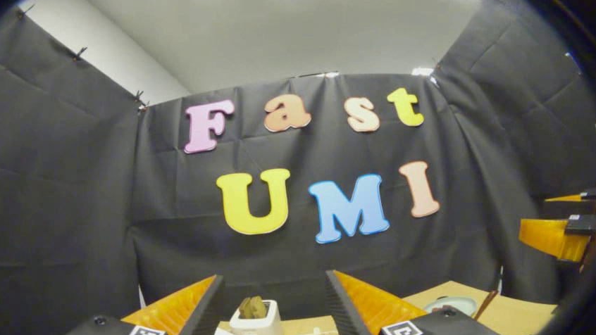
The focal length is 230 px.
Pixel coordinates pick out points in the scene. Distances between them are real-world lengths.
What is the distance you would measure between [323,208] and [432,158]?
2.160ft

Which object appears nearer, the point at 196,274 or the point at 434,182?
the point at 196,274

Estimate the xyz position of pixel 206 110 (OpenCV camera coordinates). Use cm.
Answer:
(-51.5, -38.3, 117.9)

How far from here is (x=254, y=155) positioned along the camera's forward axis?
1072mm

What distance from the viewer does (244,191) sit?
1.00m

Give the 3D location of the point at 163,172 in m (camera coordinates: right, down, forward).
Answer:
(-0.711, 0.021, 1.036)

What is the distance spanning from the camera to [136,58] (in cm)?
173.6

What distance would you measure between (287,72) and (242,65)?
2.087 feet

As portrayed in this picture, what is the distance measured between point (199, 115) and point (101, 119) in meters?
0.58

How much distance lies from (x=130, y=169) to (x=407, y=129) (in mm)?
1563

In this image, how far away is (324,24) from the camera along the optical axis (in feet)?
6.83

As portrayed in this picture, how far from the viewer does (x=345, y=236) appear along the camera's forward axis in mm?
945

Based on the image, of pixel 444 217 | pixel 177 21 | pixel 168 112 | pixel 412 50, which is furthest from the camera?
pixel 412 50

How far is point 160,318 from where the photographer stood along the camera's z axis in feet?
0.22

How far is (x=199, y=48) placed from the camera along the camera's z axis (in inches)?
86.92

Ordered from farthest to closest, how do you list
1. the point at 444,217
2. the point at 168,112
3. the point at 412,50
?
1. the point at 412,50
2. the point at 168,112
3. the point at 444,217

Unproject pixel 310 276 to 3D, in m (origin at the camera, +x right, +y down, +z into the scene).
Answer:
(0.067, 0.544, 0.881)

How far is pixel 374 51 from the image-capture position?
251.9cm

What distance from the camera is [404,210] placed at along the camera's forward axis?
968 millimetres

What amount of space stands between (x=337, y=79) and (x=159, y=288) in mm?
1655

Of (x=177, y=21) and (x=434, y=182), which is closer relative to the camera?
(x=434, y=182)

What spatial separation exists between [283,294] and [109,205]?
970 millimetres

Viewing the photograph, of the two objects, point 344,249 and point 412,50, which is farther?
point 412,50
